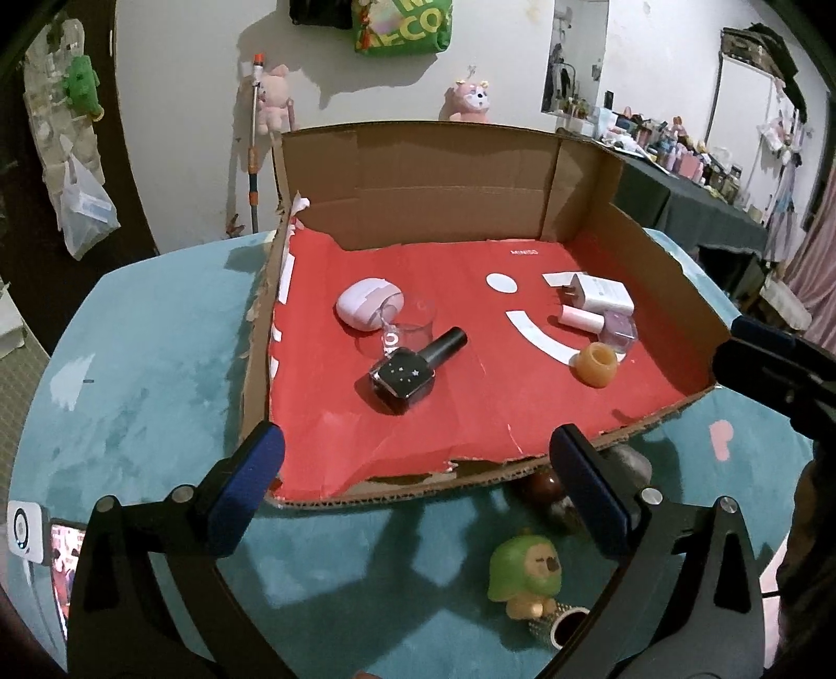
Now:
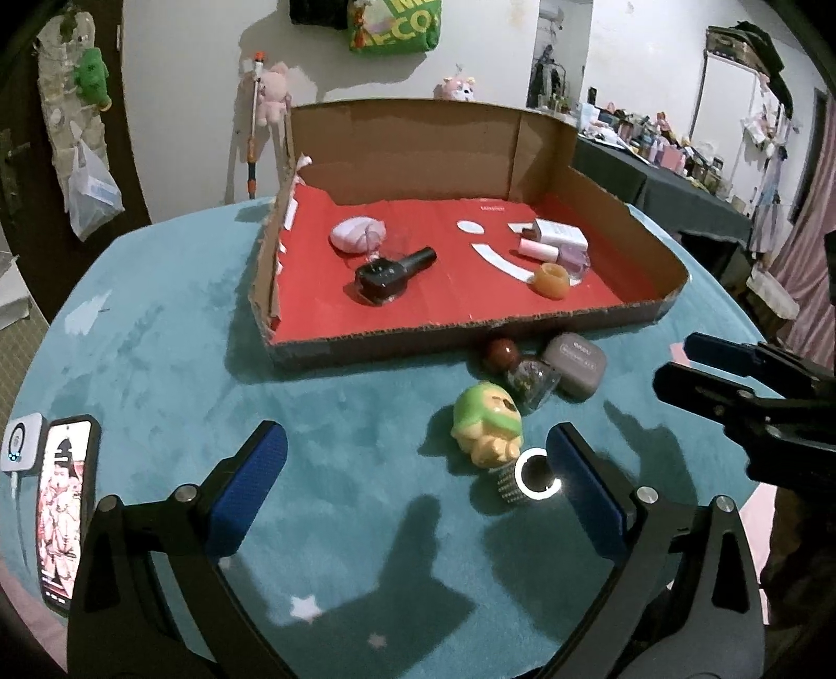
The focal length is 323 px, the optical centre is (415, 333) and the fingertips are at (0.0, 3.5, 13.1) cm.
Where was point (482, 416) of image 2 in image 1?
[523, 584]
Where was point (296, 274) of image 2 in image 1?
[295, 373]
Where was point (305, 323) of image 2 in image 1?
[309, 458]
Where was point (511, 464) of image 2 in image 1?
[548, 623]
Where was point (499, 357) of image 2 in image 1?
[542, 494]
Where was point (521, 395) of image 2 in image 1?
[564, 526]
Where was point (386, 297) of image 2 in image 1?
[408, 406]
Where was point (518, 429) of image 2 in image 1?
[559, 588]
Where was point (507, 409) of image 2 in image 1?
[550, 571]
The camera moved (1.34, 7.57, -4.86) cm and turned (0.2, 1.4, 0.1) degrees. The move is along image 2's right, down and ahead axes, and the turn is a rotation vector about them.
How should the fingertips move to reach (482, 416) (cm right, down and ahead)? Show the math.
In image 1: (523, 584)
Lens distortion: too large to triangulate
Depth ≈ 16.0 cm
Right of the camera ≈ 3.5 cm
Down from the camera ≈ 4.2 cm
Offset = (right, down, depth) - fingertips = (3.5, 4.2, 16.0) - (0.0, 3.5, 13.1) = (3.5, 0.7, 2.9) cm
Between the fingers? no
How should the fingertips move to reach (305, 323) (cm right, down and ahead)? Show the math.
In image 1: (309, 458)
Lens distortion: small
Without the rotation = (309, 458) rotated by (-0.2, -1.4, -0.1) degrees = (300, 461)
Parallax in y = 461 - 323 = 138 px
Pixels from centre = 461 - 333 = 128 px
Depth = (focal length · move down - pixels from centre · move ahead) / parallax = (323 · 7.57 - 128 · (-4.86)) / 138 = (2445.11 - (-622.08)) / 138 = 3067.19 / 138 = 22.2 cm
Right of the camera ≈ -7.8 cm
Down from the camera ≈ -0.8 cm
Offset = (right, down, depth) - fingertips = (-7.8, -0.8, 22.2) - (0.0, 3.5, 13.1) = (-7.8, -4.3, 9.1) cm
Between the fingers? no
